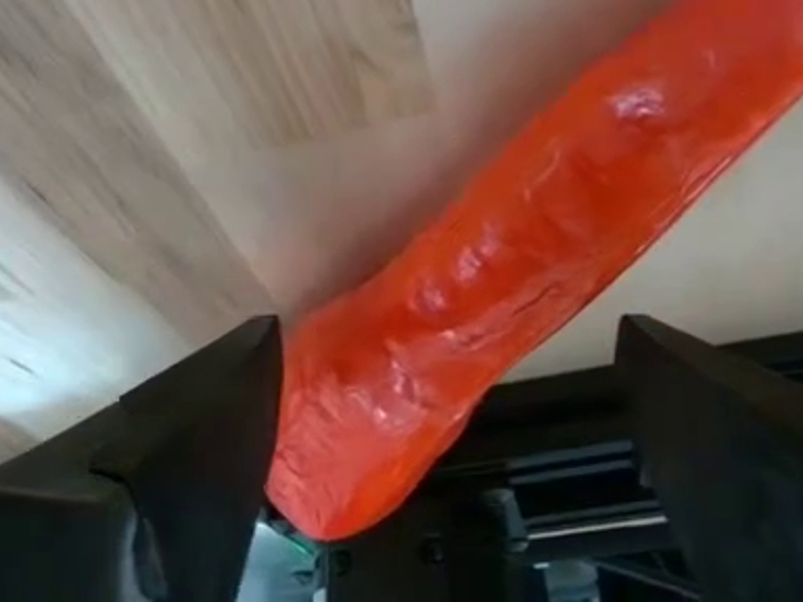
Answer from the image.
(1) State the up/down offset of the glossy orange-red carrot from the gripper's pointing line in the gripper's own frame.
Solution: up: 3.1 cm
(2) How far from the camera would you say the glossy orange-red carrot is?
Solution: around 9.2 cm
(3) Before grasping the glossy orange-red carrot, does the gripper need to go left? (yes/no)
Solution: no
